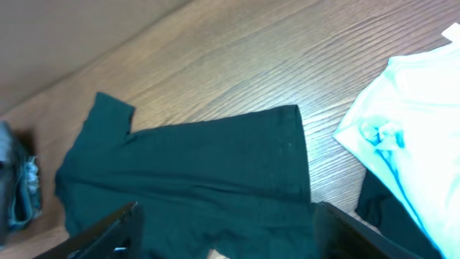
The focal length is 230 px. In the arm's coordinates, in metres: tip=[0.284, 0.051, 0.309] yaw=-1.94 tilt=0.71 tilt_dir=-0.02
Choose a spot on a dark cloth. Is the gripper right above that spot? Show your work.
Dark cloth: pixel (381, 209)
Spot straight below the gripper: (282, 190)
Error right in the picture ≈ 0.138 m
Error up in the picture ≈ -0.025 m
Picture right, in the arm's axes = (cos(yaw), sin(yaw)) = (cos(-1.94), sin(-1.94)) = (-0.361, -0.933)
Picture up, in the arm's axes = (-sin(yaw), cos(yaw)) = (0.933, -0.361)
Move = error right × picture right + error up × picture up = 0.138 × (-0.361, -0.933) + (-0.025) × (0.933, -0.361) = (-0.073, -0.120) m
Goal = tip + move = (0.284, 0.051) + (-0.073, -0.120) = (0.211, -0.069) m
Distance to move = √((-0.073)² + (-0.120)²) = 0.140 m
Lined up (within 0.02 m)? 0.140 ≥ 0.02, so no
